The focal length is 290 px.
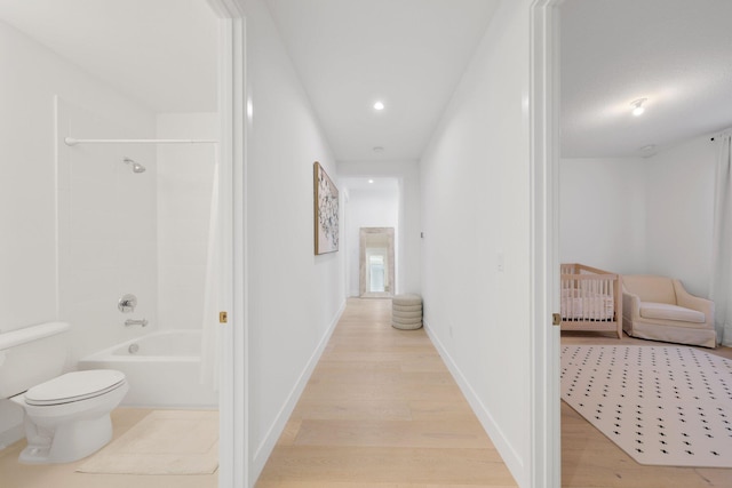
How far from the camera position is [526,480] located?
131 cm

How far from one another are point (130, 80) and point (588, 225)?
5.92m

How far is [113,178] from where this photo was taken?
2.43 meters

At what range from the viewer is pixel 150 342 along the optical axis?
2650 millimetres

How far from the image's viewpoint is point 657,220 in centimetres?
439

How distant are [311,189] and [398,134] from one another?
140cm

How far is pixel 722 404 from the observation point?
208 cm

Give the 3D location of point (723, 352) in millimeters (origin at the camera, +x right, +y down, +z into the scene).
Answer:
(3889, 1182, 3189)

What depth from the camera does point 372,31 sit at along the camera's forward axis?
1.81 meters

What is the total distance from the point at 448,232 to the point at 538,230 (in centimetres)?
149

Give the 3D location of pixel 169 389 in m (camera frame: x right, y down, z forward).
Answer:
(-1.42, 1.05, 2.12)

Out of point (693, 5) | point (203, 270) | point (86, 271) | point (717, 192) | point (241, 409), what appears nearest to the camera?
point (241, 409)

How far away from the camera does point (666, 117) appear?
3.22m

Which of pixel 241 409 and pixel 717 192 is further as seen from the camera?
pixel 717 192

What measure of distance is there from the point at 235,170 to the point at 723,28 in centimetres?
309

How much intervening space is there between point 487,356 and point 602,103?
2840 millimetres

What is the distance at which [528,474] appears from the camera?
128 centimetres

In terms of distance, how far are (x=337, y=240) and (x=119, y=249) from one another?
255 centimetres

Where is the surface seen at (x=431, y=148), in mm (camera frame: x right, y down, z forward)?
(799, -1168, 3562)

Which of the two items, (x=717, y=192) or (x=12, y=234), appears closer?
(x=12, y=234)

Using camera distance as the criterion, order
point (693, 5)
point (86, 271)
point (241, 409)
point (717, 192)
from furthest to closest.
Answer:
point (717, 192) → point (86, 271) → point (693, 5) → point (241, 409)

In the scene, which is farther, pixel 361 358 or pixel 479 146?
pixel 361 358

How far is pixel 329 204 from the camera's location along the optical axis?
3.63m
